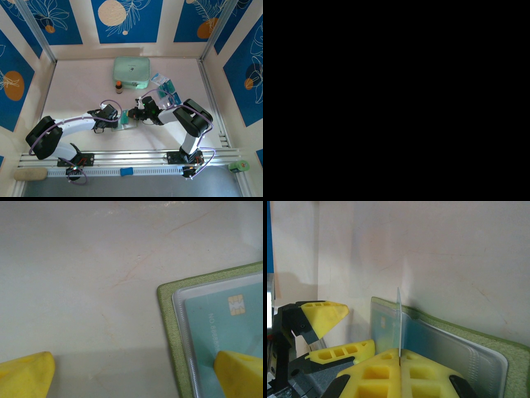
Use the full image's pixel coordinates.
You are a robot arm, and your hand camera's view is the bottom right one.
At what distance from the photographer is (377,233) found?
7.07 inches

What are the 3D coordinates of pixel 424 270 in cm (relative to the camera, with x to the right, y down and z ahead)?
(1.9, -2.2, 11.9)

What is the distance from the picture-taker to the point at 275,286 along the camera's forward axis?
0.541m

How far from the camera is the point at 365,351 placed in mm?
154

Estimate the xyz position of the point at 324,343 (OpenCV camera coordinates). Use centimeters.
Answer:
(-21.8, 13.2, 48.0)

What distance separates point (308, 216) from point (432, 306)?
615mm

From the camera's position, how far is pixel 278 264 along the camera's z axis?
530mm

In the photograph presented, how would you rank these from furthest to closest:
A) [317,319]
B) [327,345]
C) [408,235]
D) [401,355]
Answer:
1. [327,345]
2. [317,319]
3. [408,235]
4. [401,355]

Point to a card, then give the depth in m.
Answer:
(399, 320), 0.140 m

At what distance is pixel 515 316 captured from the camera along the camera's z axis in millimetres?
71

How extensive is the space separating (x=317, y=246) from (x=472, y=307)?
2.064 ft

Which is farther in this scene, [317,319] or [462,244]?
[317,319]

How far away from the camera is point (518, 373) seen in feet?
0.223

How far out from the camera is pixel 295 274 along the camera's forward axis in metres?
0.567

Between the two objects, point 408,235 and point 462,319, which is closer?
point 462,319

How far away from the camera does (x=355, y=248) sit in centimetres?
24.1

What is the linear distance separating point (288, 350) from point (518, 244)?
8.54 inches
